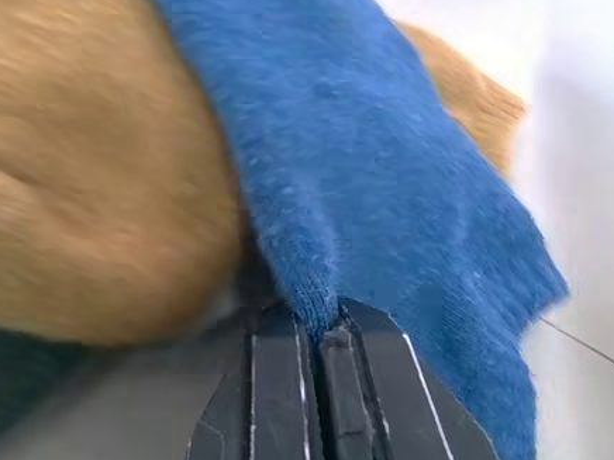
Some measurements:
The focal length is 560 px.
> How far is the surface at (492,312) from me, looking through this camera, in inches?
About 4.9 in
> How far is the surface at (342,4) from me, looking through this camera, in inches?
About 5.3 in
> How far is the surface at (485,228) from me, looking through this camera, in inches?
About 5.4 in
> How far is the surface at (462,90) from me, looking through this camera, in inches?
About 7.2 in
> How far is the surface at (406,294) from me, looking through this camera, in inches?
About 4.3 in
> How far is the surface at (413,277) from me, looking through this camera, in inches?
About 4.4 in
